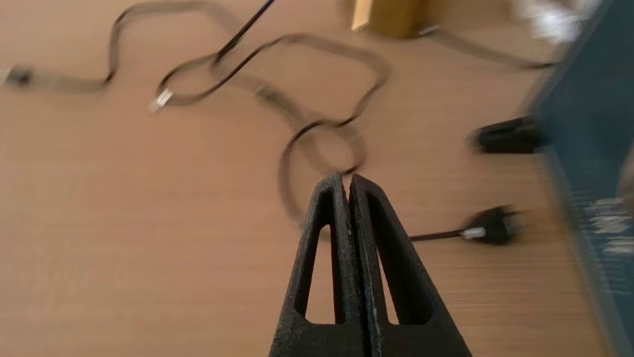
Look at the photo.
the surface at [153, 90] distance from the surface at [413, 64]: 26.9 centimeters.
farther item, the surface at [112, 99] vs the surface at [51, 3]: The surface at [51, 3].
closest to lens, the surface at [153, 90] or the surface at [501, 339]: The surface at [501, 339].
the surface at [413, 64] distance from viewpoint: 48.5 centimeters.
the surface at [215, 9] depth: 51.4 centimeters.
